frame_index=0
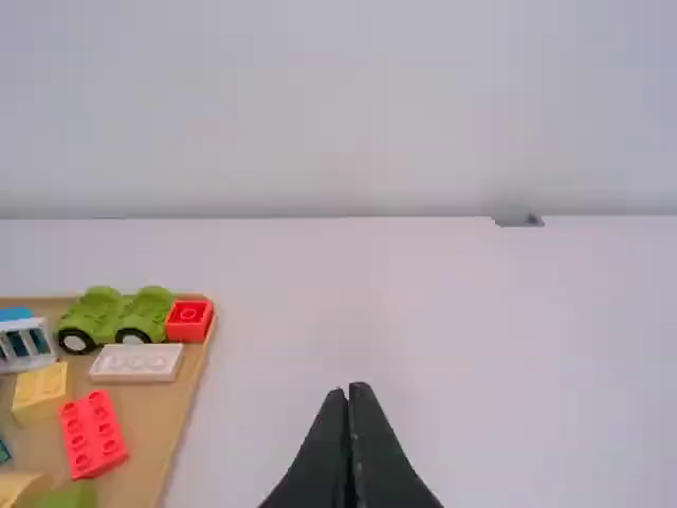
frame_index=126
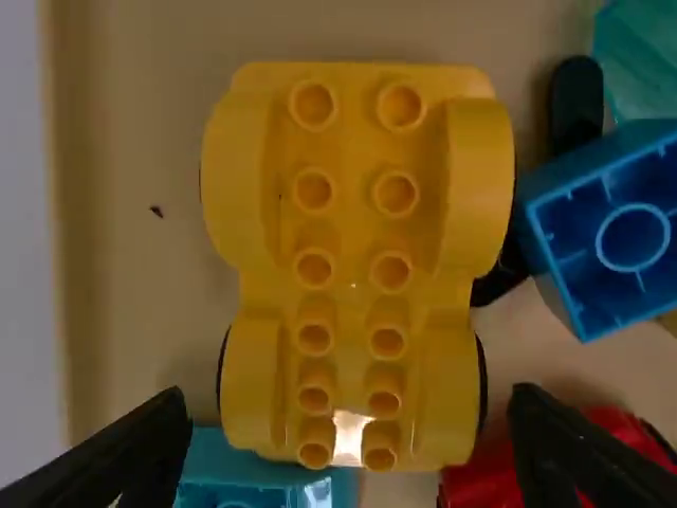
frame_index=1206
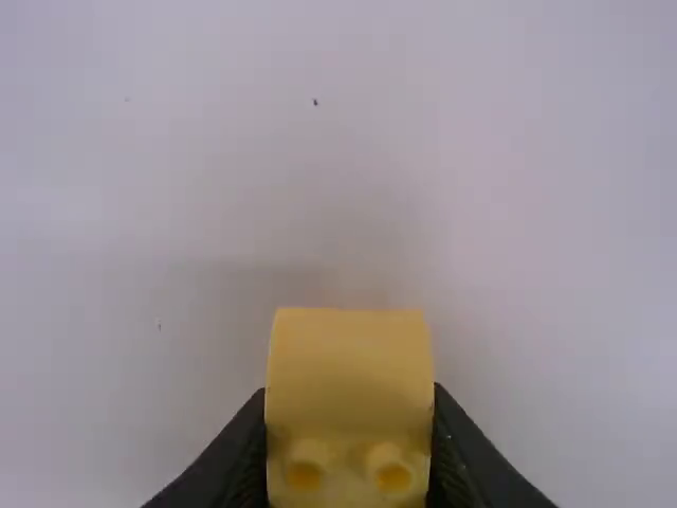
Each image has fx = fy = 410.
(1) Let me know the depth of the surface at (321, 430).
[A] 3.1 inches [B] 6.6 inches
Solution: A
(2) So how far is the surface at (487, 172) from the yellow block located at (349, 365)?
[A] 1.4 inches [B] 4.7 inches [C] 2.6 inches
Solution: C
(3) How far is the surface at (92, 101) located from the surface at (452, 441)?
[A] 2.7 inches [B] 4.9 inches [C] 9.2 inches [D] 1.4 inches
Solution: B
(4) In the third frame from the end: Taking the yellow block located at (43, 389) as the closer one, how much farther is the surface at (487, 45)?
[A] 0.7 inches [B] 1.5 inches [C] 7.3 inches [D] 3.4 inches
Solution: C
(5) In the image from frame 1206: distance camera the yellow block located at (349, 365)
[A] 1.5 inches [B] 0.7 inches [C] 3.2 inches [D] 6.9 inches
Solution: C
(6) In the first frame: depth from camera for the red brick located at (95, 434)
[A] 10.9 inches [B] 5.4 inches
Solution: A
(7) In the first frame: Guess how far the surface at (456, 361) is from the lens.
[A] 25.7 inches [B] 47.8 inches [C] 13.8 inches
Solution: C
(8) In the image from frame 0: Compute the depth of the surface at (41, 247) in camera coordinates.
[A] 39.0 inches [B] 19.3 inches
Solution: B
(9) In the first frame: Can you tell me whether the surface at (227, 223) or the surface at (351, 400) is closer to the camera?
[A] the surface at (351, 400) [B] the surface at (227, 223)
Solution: A
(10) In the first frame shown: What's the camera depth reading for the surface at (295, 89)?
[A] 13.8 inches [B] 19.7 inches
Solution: B
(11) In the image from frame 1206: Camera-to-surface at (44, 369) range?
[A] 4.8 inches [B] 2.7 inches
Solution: A
